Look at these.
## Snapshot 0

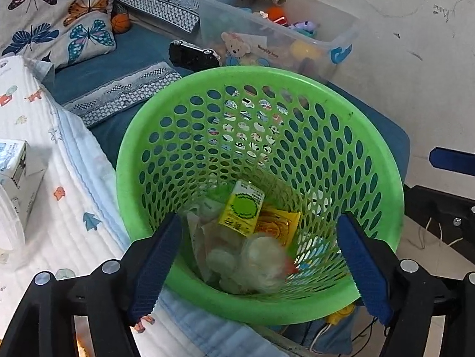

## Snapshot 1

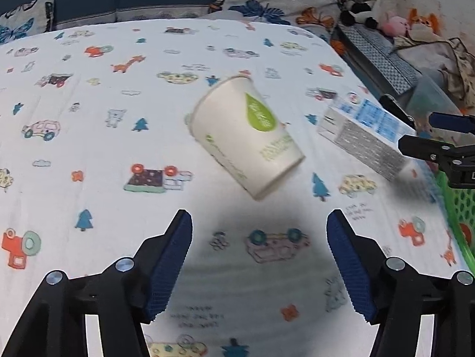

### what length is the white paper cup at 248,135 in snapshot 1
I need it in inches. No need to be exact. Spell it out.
Three inches.

